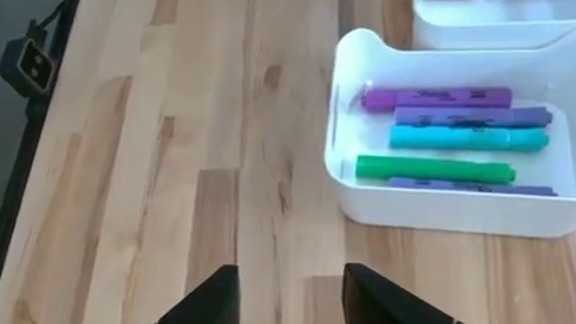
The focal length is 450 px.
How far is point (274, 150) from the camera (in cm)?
40.9
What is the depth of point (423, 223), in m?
0.342
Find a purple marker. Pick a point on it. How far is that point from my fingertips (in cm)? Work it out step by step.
Where the fingertips would meet: at (297, 280), depth ≈ 10.9 cm
Purple marker: at (425, 117), depth ≈ 37.1 cm
Ahead = object depth − fingertip depth = 37.1 − 10.9 = 26.2 cm
Right of the fingertips ≈ 13.2 cm
Down from the fingertips ≈ -9.1 cm
Distance = √(ahead² + right² + down²) = √(26.2² + 13.2² + (-9.1)²) = 30.7 cm
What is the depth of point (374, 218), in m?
0.345
